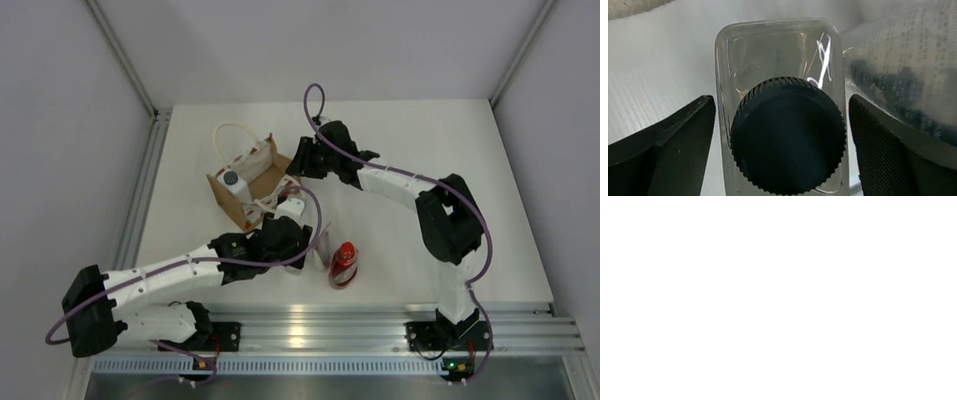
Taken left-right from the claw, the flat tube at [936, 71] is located 59 mm right.
